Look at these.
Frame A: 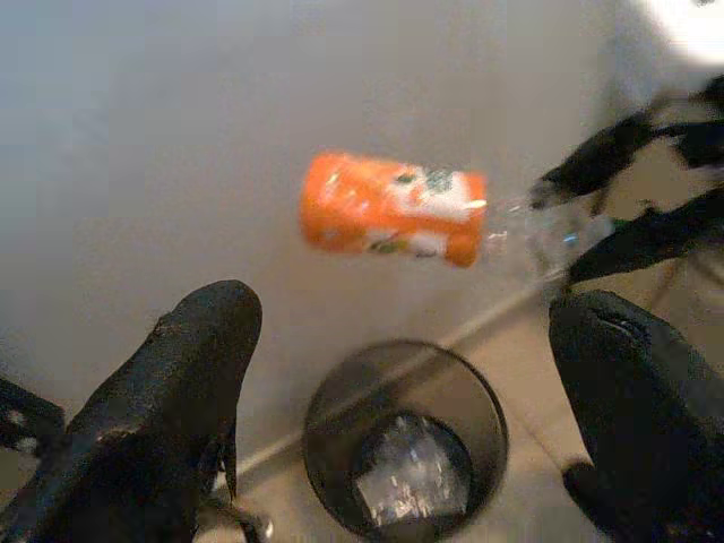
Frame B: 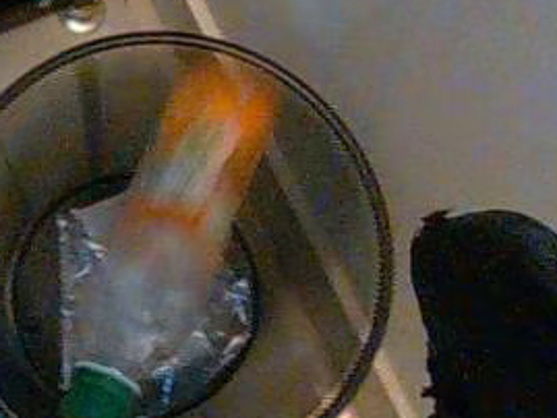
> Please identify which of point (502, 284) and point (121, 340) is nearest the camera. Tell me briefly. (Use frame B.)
Closer: point (502, 284)
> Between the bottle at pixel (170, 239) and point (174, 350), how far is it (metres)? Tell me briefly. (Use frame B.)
Best guess: 0.088 m.
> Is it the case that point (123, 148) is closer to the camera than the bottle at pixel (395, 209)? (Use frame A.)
No
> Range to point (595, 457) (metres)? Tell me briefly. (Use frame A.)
Approximately 0.083 m.
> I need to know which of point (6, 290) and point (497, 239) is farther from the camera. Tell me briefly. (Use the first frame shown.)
Point (6, 290) lies farther out.
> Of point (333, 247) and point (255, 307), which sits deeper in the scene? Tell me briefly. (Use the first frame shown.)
Point (333, 247) sits farther back.
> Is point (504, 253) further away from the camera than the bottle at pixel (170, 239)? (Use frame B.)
No
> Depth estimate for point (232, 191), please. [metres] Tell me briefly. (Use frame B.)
Estimated at 0.593 m.
